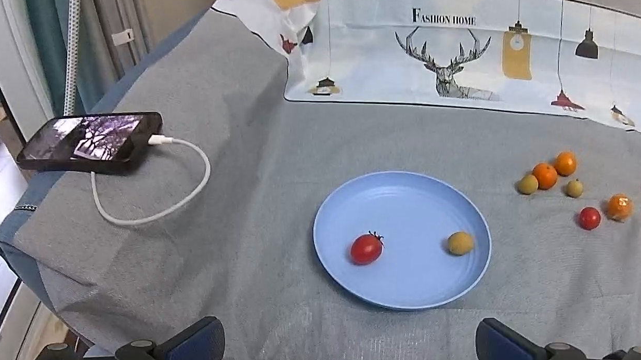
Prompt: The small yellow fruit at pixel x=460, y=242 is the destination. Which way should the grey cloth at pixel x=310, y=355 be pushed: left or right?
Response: Right.

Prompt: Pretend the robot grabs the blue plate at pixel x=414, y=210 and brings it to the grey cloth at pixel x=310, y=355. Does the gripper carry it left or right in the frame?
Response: Left.

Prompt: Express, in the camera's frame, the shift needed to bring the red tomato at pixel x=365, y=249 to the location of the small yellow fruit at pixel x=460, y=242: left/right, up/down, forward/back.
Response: 10.5 centimetres to the right, 0.6 centimetres up and 0.9 centimetres forward.

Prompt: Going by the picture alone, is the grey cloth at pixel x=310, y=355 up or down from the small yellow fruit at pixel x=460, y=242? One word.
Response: Down.

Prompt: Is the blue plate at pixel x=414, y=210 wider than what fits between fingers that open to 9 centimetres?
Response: Yes.

